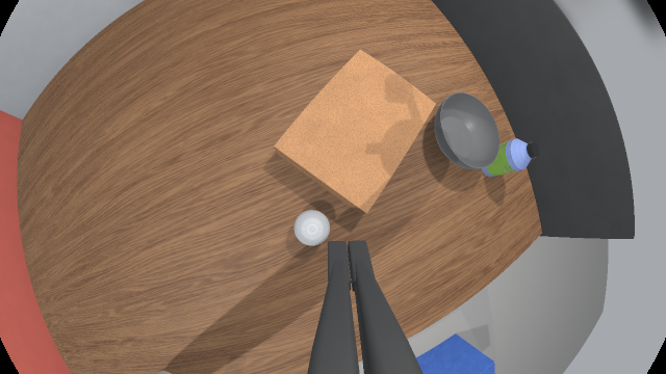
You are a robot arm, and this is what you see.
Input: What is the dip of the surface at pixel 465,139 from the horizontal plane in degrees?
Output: 0
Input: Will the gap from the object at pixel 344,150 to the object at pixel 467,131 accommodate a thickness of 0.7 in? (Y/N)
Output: N
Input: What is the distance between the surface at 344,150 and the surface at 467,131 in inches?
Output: 11.8
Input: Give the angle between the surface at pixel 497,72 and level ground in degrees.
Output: 90
